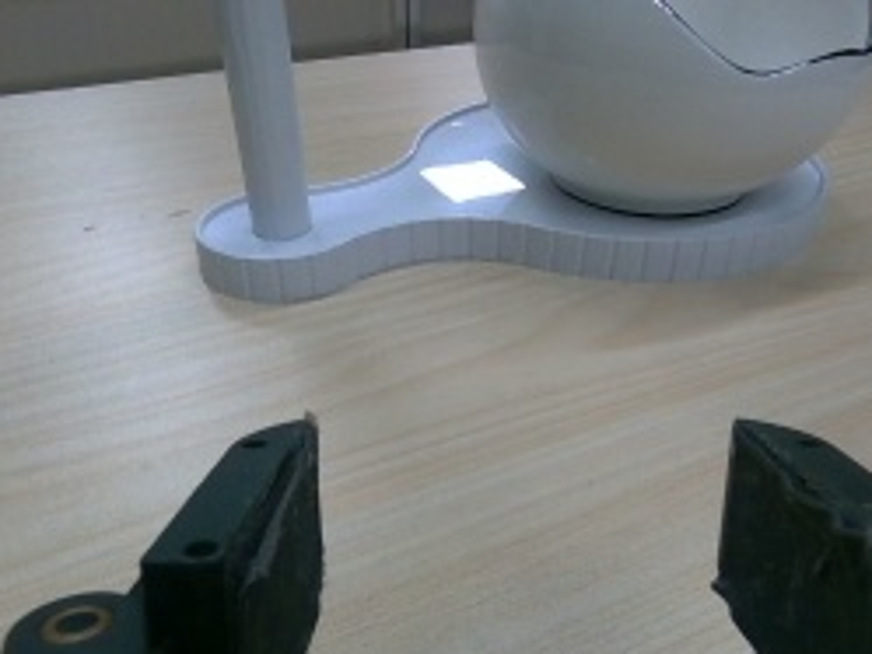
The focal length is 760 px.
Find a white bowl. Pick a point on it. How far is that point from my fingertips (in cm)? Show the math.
Where the fingertips would meet: at (526, 470), depth: about 11.4 cm
White bowl: at (667, 99), depth: about 21.9 cm
Forward = object depth - fingertip depth = 21.9 - 11.4 = 10.5 cm
Right of the fingertips: about 5.0 cm
Down from the fingertips: about -10.0 cm
Total distance = sqrt(forward^2 + right^2 + down^2) = sqrt(10.5^2 + 5.0^2 + (-10.0)^2) = 15.3 cm
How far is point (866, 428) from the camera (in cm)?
19.9
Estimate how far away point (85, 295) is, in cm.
24.6
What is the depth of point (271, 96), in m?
0.226
